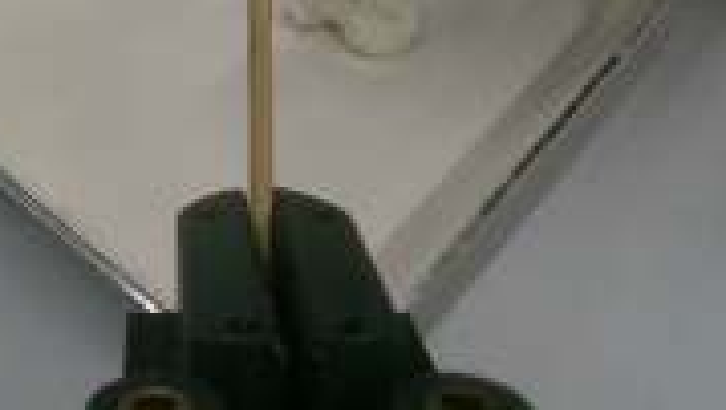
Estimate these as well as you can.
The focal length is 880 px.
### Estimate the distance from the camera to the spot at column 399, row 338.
Approximately 3.1 in.

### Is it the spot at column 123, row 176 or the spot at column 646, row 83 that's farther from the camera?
The spot at column 646, row 83.

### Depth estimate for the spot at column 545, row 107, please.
Approximately 7.8 in.

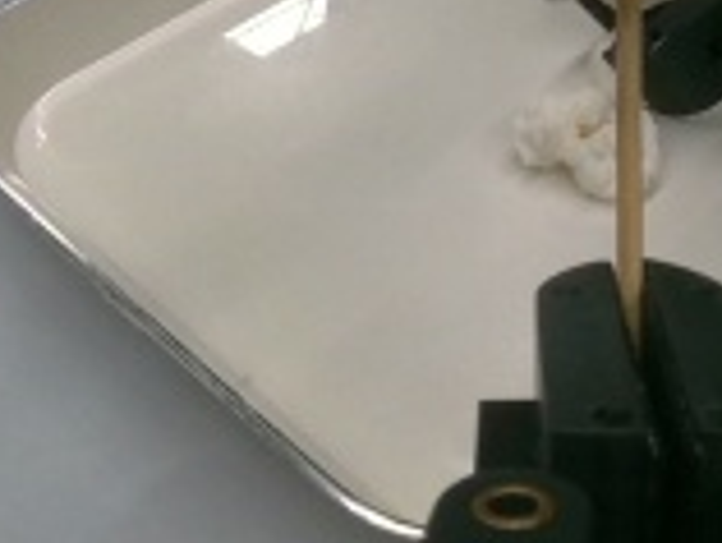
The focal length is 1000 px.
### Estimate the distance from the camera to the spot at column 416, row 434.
Approximately 6.4 in.

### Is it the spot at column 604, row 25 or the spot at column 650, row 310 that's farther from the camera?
The spot at column 604, row 25.

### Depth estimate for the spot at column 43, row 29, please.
Approximately 8.3 in.

